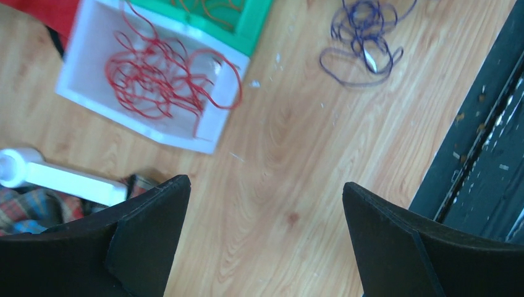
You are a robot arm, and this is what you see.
In order to be centred horizontally, the white bin at (82, 86) would have to be shifted to the right.
In order to be centred horizontally, the plaid cloth at (37, 207) would have to be shifted to the right.
Vertical direction of the white bin at (82, 86) from the plaid cloth at (37, 207) in the frame: up
